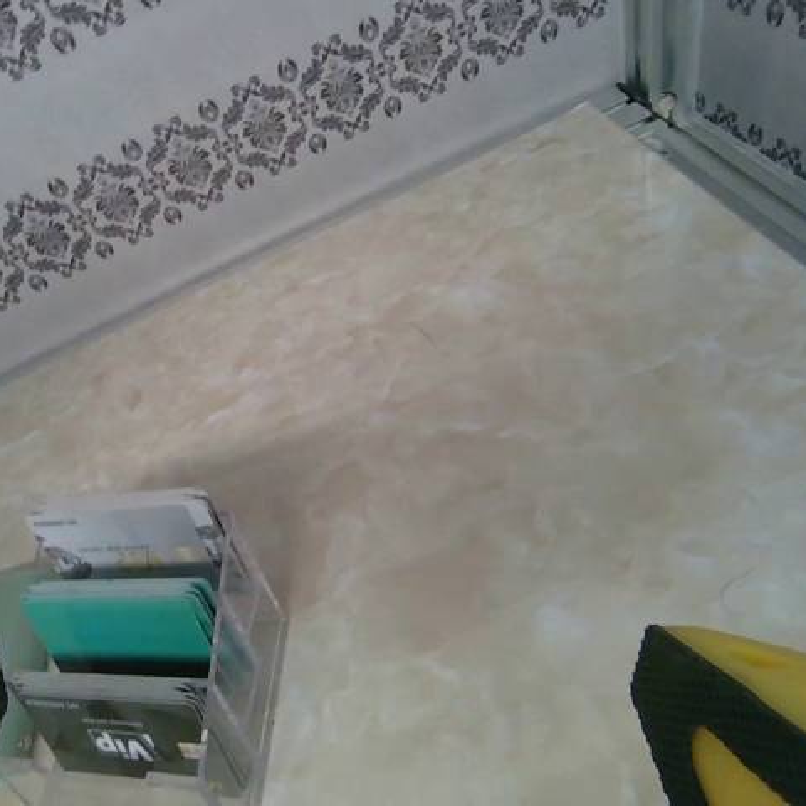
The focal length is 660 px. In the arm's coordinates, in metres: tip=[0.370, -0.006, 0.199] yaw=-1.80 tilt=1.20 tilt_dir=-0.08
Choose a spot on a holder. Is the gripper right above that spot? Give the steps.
Holder: pixel (240, 674)
Spot straight below the gripper: below the image
Gap right in the image ~ -0.094 m
Gap up in the image ~ 0.060 m
Image right, in the arm's axes = (cos(yaw), sin(yaw)) = (cos(-1.80), sin(-1.80)) = (-0.227, -0.974)
Image up, in the arm's axes = (-sin(yaw), cos(yaw)) = (0.974, -0.227)
Move = gap right * image right + gap up * image up = -0.094 * (-0.227, -0.974) + 0.060 * (0.974, -0.227) = (0.080, 0.078) m
New position = tip + move = (0.370, -0.006) + (0.080, 0.078) = (0.450, 0.072) m
Distance to move = sqrt(0.080**2 + 0.078**2) = 0.112 m
Lined up (within 0.02 m)? 0.112 >= 0.02, so no
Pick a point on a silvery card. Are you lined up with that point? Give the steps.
Silvery card: pixel (123, 529)
Spot straight below the gripper: below the image
Gap right in the image ~ -0.133 m
Gap up in the image ~ 0.114 m
Image right, in the arm's axes = (cos(yaw), sin(yaw)) = (cos(-1.80), sin(-1.80)) = (-0.227, -0.974)
Image up, in the arm's axes = (-sin(yaw), cos(yaw)) = (0.974, -0.227)
Move = gap right * image right + gap up * image up = -0.133 * (-0.227, -0.974) + 0.114 * (0.974, -0.227) = (0.141, 0.104) m
New position = tip + move = (0.370, -0.006) + (0.141, 0.104) = (0.511, 0.098) m
Distance to move = sqrt(0.141**2 + 0.104**2) = 0.175 m
Lined up (within 0.02 m)? 0.175 >= 0.02, so no
